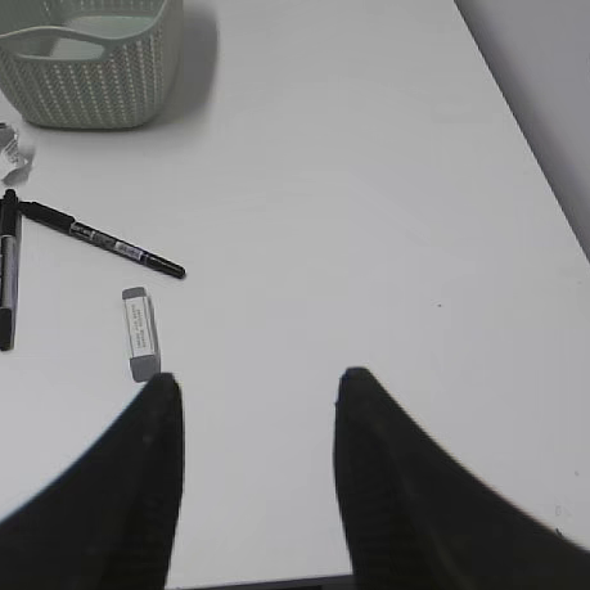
The lateral and vertical move bringing the gripper in line with the basket located at (76,63) is 12.8 cm to the left and 2.9 cm up.
To center on the black pen located at (32,211), the arm must translate left.
Along where the gripper points, the separation between its tips and the black pen located at (32,211) is 35.0 cm.
Measured along the approach axis, the fingertips are short of the basket located at (76,63) by 39.4 cm.
